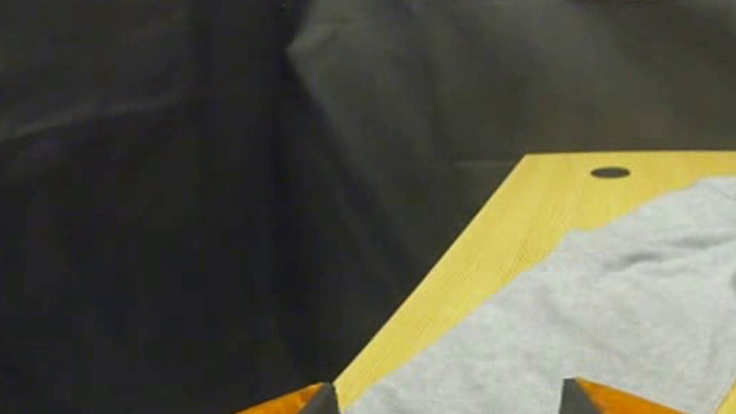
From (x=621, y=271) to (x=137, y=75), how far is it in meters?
0.56

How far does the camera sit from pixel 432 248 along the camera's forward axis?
2.685 feet

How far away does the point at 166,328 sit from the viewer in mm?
546

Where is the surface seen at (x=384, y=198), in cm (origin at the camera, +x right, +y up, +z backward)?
(2.9, 1.7, -81.4)

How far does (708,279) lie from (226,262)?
1.979ft

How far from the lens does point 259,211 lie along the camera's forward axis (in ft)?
2.32

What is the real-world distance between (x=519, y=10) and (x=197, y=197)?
56.9cm

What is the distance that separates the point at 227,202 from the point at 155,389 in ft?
1.06

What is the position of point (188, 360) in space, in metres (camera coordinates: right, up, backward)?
(-0.268, -0.242, -0.573)

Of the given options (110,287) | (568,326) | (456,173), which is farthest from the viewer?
(456,173)

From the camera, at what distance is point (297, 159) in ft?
2.57

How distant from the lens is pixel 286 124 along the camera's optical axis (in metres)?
0.75

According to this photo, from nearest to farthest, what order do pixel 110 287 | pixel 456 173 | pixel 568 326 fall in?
pixel 568 326 < pixel 110 287 < pixel 456 173

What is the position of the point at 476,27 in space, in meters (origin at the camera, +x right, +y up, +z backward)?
(0.159, 0.327, -0.641)

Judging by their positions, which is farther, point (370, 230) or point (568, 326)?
point (370, 230)

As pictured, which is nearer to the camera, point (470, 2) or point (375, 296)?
point (470, 2)

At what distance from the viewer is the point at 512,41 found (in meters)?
0.63

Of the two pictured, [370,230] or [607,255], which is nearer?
[607,255]

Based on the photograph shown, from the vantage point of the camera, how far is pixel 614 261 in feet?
0.94

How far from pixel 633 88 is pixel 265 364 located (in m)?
0.79

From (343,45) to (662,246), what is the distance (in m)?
0.63

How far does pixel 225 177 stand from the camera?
634 mm

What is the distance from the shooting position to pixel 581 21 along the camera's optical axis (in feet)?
1.87
